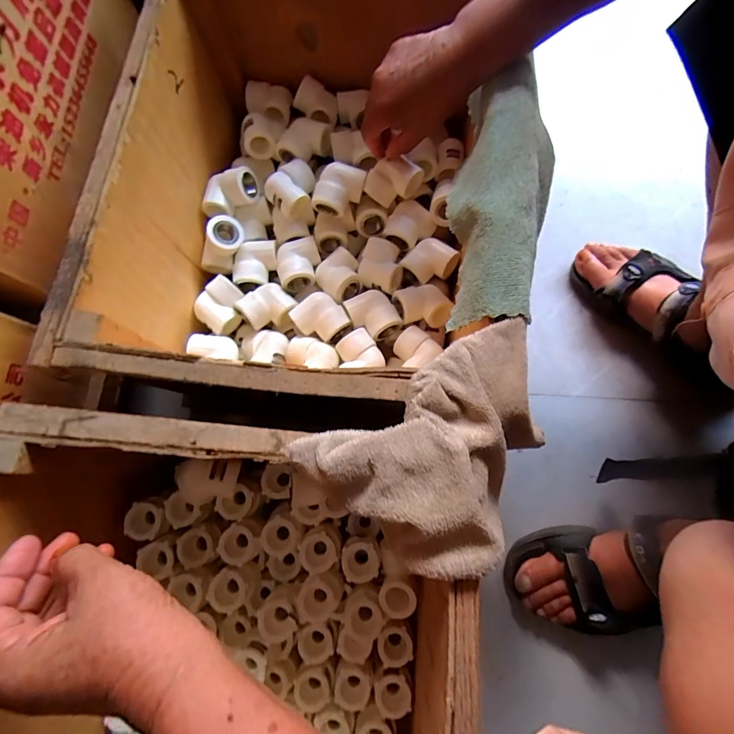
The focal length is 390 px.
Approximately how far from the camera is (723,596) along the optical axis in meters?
0.138

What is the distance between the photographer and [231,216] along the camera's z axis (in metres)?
0.453

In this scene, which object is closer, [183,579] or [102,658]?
[102,658]

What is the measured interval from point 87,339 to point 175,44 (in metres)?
0.326

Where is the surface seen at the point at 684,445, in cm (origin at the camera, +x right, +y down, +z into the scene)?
(38.8, 9.5, 47.6)

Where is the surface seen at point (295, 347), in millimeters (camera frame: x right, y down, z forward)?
(-79, -24, 444)

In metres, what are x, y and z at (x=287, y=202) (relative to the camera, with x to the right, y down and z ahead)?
(-0.092, -0.192, 0.453)

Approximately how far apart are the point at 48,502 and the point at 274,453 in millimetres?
304

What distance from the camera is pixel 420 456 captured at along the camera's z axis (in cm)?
24.1

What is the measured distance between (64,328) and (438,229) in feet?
1.255

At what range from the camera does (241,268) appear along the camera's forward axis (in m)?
0.464

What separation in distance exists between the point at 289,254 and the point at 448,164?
21.5cm

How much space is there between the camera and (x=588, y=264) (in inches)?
20.12

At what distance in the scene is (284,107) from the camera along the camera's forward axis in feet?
1.600

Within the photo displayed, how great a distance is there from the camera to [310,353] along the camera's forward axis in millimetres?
438

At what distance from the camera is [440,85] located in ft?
1.046

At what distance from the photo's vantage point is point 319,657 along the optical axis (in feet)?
1.357

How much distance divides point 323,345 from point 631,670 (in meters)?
0.499

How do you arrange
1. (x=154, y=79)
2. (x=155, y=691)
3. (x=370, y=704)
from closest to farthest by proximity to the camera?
(x=155, y=691), (x=154, y=79), (x=370, y=704)

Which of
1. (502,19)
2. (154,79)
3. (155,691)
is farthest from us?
(154,79)

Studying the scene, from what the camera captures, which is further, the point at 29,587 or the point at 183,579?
the point at 183,579

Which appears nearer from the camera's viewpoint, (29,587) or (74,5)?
(29,587)

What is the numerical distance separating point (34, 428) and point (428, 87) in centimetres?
39.3
